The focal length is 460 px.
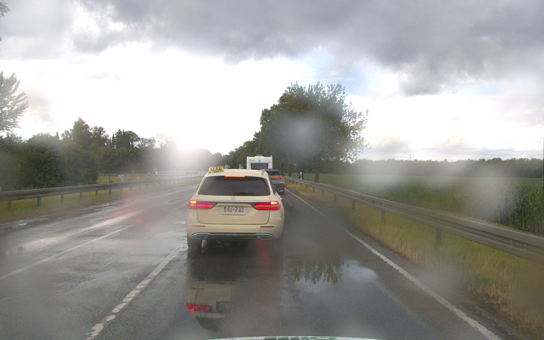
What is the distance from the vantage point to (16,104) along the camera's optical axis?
51207 mm

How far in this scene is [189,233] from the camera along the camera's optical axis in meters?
7.74

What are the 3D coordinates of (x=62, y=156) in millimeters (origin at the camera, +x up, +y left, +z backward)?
(983, 21368, -45659)

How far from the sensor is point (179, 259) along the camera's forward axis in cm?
759

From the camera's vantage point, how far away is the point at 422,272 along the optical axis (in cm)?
712

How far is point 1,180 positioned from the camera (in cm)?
3833

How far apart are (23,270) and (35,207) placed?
12304mm

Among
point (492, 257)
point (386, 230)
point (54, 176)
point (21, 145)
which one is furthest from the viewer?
point (54, 176)

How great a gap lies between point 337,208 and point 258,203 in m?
9.44

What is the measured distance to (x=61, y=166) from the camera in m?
45.8

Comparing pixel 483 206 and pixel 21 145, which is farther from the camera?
pixel 21 145

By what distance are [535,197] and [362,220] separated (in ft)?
32.9

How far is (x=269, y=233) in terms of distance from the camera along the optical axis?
7797 mm

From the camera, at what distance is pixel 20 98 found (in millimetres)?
51620

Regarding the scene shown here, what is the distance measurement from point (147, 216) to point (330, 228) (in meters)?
6.21

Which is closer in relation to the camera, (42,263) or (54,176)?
(42,263)

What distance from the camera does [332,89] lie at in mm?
53468

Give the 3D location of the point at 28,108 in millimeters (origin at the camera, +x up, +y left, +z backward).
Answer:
(6412, 28649, -52846)

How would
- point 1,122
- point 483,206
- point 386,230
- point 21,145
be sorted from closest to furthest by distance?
point 386,230, point 483,206, point 21,145, point 1,122

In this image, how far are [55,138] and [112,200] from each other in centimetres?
2970

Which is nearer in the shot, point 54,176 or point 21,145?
point 21,145

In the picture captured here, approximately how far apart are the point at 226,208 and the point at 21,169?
39.5m

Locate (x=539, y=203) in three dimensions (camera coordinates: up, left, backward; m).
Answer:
(-1.37, -10.48, -18.25)
